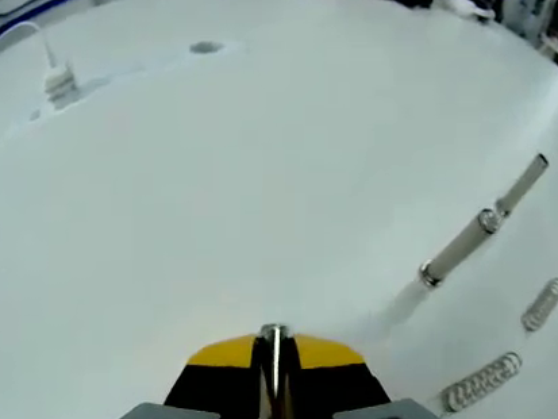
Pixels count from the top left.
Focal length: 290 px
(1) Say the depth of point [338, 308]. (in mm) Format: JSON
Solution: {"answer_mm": 132}
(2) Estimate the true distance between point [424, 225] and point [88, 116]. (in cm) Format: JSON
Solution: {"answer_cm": 28.4}
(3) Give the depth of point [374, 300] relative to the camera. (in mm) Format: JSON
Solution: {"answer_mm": 135}
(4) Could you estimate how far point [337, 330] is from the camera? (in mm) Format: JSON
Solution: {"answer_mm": 126}
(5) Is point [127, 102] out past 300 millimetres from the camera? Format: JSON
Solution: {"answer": false}
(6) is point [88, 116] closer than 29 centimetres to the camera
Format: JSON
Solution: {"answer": true}
